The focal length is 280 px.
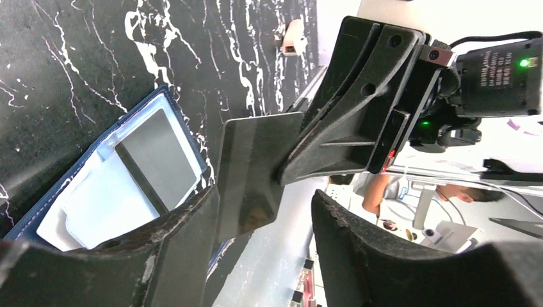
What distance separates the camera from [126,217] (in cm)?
19.9

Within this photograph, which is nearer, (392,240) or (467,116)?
(392,240)

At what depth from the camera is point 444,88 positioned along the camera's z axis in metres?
0.207

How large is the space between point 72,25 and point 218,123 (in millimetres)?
177

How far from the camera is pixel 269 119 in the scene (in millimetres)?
147

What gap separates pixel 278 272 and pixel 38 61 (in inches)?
22.61

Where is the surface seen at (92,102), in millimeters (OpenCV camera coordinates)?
(-118, -36, 187)

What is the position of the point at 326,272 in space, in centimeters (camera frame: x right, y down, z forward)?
(2.1, 4.2, 9.9)

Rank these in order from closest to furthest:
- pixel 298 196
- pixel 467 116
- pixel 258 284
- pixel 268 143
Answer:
pixel 268 143 < pixel 467 116 < pixel 258 284 < pixel 298 196

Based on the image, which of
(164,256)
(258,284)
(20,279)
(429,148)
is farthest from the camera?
(258,284)

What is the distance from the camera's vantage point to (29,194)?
0.522ft

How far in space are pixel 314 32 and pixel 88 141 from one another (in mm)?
583

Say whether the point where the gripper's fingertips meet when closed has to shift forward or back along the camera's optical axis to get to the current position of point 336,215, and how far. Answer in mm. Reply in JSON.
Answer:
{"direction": "back", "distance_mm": 51}

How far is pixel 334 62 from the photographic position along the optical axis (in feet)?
0.628

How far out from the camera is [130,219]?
0.204 meters

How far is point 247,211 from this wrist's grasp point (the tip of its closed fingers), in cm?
3.1

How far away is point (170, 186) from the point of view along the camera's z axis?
0.247m

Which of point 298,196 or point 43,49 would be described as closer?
point 43,49

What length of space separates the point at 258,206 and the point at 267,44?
320 millimetres

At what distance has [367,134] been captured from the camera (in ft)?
0.662

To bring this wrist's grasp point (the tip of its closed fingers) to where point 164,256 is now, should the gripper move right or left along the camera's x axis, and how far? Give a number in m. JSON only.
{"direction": "left", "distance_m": 0.023}

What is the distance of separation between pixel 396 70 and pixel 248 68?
244 millimetres

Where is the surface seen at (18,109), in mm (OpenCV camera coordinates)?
(-136, -26, 150)

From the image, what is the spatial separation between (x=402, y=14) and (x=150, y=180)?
0.220 meters

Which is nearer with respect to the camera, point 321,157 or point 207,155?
point 321,157

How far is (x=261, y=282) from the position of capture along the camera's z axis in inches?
20.49

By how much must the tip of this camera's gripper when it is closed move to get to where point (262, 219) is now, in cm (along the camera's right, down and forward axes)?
(-0.1, 2.5, 3.7)
